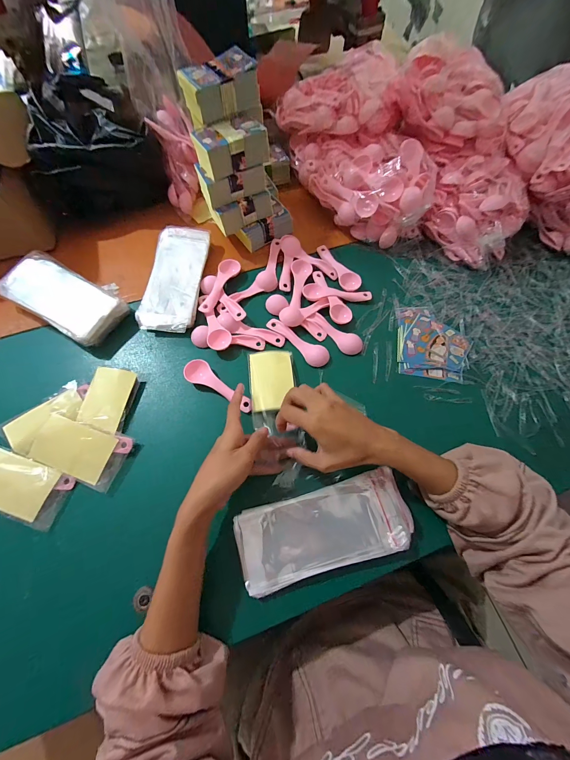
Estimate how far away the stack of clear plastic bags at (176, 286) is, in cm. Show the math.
Edge pixels: (182, 227), (162, 332)
Real size across the line of sight ≈ 17.3 cm
Size in the image = √((182 − 162)² + (332 − 227)²) = 107 px
Focal length ≈ 280 px
Depth = focal length × real size ÷ size in the image = 280 × 17.3 ÷ 107 = 45.3 cm
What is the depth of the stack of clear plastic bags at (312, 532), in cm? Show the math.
Edge pixels: (239, 561), (407, 505)
Real size across the line of sight ≈ 20.0 cm
Size in the image = √((407 − 239)² + (561 − 505)²) = 177 px
Depth = focal length × real size ÷ size in the image = 280 × 20.0 ÷ 177 = 31.6 cm
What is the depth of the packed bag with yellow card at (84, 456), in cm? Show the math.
Edge pixels: (45, 421), (126, 454)
Real size across the line of sight ≈ 11.0 cm
Size in the image = √((126 − 45)² + (454 − 421)²) = 87 px
Depth = focal length × real size ÷ size in the image = 280 × 11.0 ÷ 87 = 35.4 cm
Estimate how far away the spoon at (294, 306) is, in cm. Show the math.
Edge pixels: (305, 259), (288, 327)
Real size across the line of sight ≈ 11.4 cm
Size in the image = √((305 − 288)² + (327 − 259)²) = 70 px
Depth = focal length × real size ÷ size in the image = 280 × 11.4 ÷ 70 = 45.6 cm
